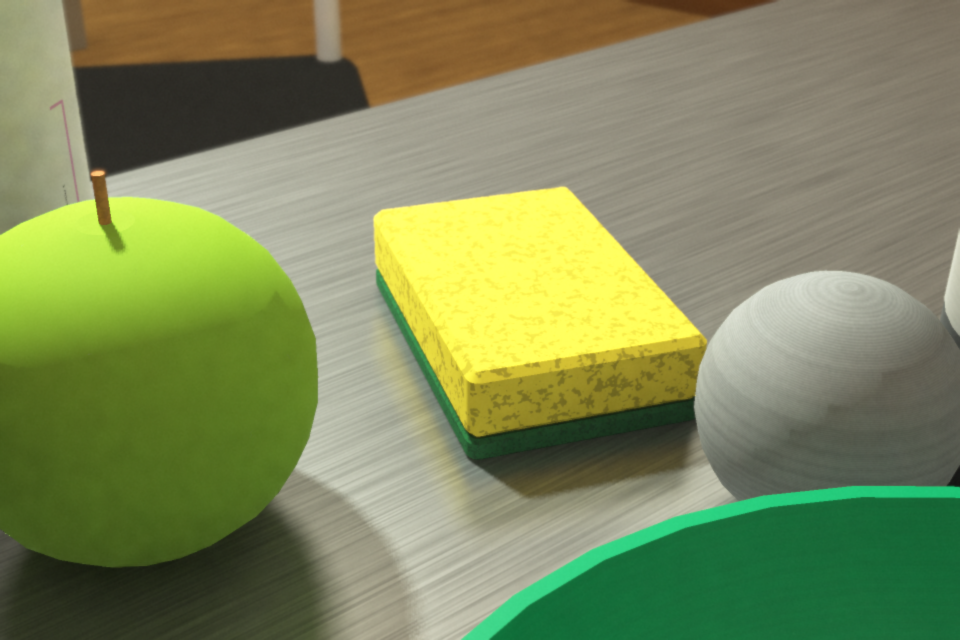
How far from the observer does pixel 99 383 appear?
22.5cm

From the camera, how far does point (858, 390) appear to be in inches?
9.56

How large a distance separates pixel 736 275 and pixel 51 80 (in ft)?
0.656

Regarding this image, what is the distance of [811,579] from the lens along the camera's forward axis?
8.17 inches

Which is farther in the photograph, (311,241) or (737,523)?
(311,241)

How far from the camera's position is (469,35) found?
3017 millimetres

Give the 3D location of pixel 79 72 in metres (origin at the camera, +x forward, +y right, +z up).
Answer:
(1.407, -0.443, 0.274)

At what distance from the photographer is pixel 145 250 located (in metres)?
0.238

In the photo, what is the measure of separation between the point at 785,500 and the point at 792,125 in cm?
30.7

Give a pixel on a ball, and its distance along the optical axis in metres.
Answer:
(829, 389), 0.244 metres

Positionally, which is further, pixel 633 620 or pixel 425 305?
pixel 425 305

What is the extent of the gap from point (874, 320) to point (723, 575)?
0.072 m

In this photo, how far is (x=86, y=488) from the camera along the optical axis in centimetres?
22.9

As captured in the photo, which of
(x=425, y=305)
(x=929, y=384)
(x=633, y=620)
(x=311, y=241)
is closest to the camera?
(x=633, y=620)

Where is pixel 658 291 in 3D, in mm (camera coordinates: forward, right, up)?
(322, 45, 7)

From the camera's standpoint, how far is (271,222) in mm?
409

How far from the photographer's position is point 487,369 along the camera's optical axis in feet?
0.950
